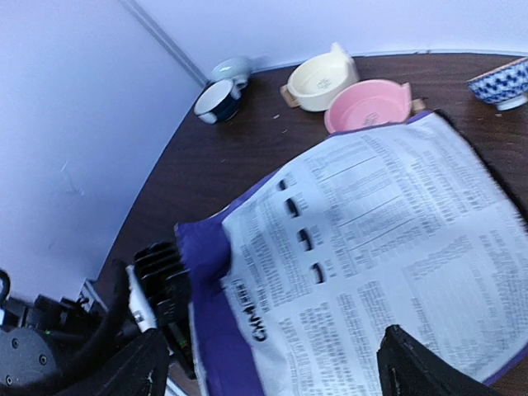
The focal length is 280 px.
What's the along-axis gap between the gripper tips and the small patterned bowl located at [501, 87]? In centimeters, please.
approx. 22.4 cm
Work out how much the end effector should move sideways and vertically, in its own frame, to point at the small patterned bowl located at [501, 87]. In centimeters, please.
right: 29.4 cm, up: 11.4 cm
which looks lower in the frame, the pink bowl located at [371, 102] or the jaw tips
the jaw tips
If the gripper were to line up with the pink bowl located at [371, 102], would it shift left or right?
right
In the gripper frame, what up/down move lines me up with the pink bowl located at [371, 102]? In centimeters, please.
up: 6.0 cm
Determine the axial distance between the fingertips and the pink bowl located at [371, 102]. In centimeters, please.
approx. 36.9 cm
